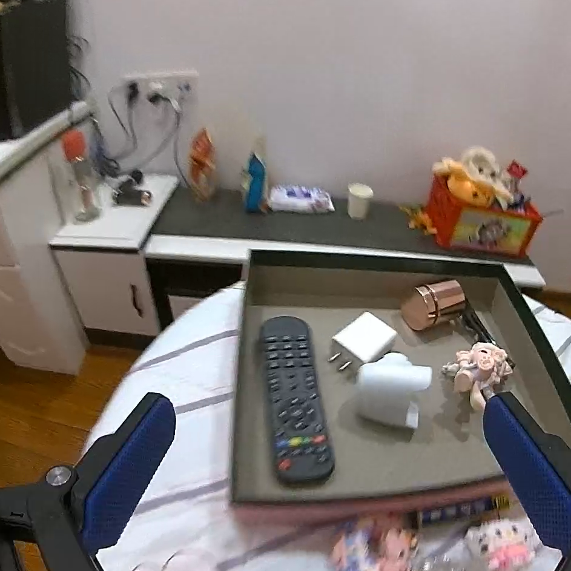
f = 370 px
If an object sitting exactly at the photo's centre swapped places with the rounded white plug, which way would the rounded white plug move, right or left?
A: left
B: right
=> A
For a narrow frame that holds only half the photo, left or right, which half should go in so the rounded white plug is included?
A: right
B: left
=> A
